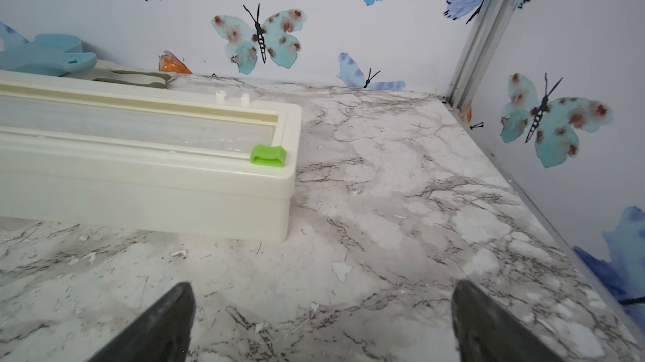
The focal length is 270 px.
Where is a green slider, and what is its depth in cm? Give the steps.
Pixel: (265, 155)
Edge pixels: (251, 153), (285, 157)
Apparent size = sqrt((285 - 251)^2 + (157 - 153)^2) = 34 px
True size: about 2.2 cm
Depth = focal length * true size / apparent size = 270 * 2.2 / 34 = 17.5 cm
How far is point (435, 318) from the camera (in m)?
0.19
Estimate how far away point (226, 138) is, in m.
0.20
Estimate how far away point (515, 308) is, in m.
0.20
